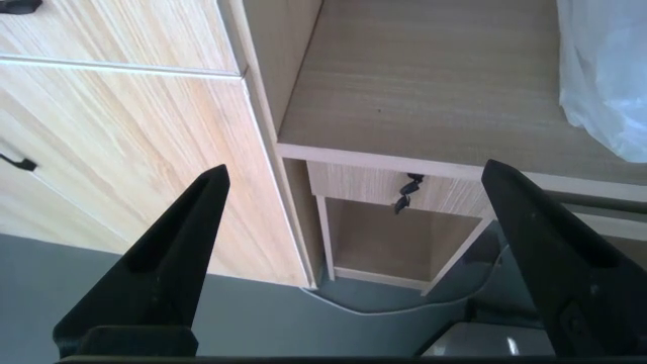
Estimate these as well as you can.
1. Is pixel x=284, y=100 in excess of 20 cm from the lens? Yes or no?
yes
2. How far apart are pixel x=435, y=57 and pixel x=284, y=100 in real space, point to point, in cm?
~23.3 cm
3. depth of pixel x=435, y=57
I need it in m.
~0.478 m
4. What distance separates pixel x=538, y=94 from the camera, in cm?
~43.1 cm
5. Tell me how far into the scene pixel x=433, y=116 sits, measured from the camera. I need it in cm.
~41.8 cm
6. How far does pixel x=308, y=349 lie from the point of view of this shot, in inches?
~37.3 in
